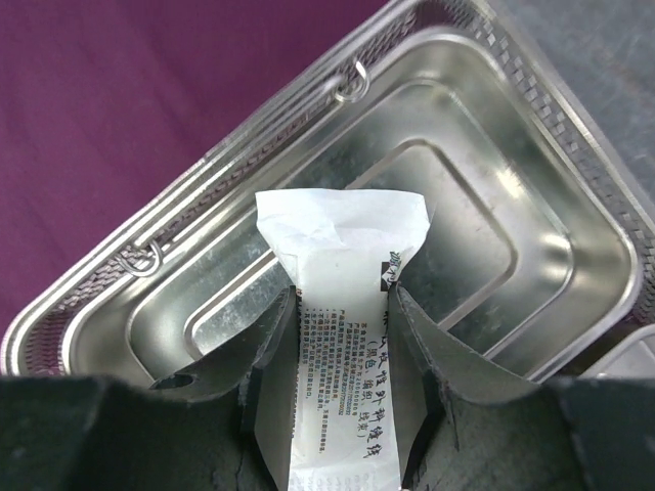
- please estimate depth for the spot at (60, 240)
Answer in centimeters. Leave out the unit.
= 24.5
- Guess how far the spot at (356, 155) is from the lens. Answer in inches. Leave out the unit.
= 9.4
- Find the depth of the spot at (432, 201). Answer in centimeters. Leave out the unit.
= 23.9
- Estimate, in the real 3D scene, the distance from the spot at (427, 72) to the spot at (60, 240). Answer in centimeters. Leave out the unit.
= 21.7
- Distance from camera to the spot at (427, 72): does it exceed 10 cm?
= Yes
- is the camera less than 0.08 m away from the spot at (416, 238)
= No
